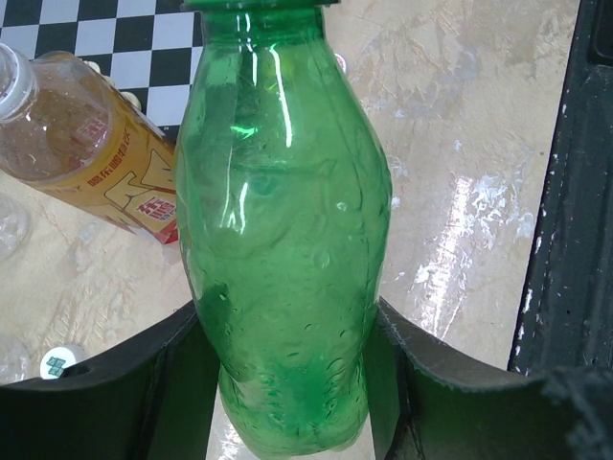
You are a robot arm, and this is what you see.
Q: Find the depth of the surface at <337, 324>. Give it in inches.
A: 3.7in
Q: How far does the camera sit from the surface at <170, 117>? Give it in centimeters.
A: 30.2cm
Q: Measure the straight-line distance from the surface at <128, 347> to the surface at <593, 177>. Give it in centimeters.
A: 32.9cm
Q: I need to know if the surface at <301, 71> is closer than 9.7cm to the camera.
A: yes
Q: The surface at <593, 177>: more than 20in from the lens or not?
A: no
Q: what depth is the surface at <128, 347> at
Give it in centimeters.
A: 8.7cm
